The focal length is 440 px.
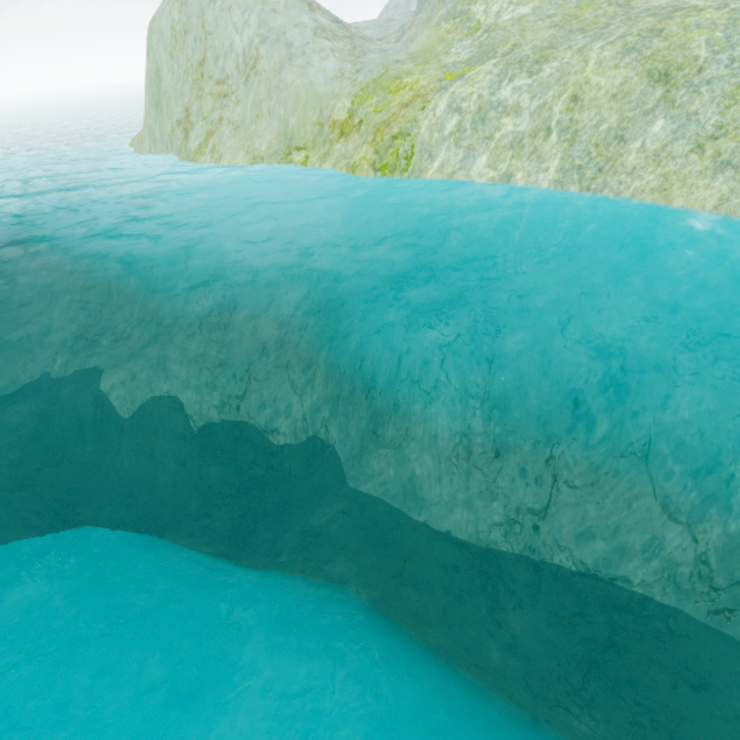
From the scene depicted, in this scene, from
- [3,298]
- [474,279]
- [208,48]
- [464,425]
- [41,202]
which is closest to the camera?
[464,425]

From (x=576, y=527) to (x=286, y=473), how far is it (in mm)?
9236

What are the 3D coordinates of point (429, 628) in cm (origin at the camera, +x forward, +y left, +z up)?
(847, -112, -490)

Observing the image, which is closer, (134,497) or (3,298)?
(134,497)

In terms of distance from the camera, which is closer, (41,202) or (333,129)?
(333,129)

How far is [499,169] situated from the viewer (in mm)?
14047

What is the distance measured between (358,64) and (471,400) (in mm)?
16432

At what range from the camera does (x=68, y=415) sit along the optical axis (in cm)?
1732

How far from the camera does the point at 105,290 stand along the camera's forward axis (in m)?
21.9

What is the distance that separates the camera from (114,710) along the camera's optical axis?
433 centimetres

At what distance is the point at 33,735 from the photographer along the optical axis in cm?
402

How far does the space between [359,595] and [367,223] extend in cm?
1239

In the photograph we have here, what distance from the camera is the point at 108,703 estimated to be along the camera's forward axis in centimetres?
440

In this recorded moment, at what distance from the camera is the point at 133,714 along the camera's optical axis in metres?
4.31

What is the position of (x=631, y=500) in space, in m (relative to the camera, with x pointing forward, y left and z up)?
(9.83, -5.75, -2.86)

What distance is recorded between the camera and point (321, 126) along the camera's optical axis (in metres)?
18.8

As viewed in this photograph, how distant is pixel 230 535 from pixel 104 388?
27.4 ft

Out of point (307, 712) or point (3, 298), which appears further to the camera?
point (3, 298)

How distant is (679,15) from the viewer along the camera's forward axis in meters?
12.4

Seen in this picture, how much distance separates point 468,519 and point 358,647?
5911mm

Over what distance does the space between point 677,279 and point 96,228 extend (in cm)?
2687

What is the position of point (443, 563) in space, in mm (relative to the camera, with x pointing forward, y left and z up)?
(10336, -1687, -4476)

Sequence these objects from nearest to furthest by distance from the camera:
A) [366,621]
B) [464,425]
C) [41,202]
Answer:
[366,621]
[464,425]
[41,202]
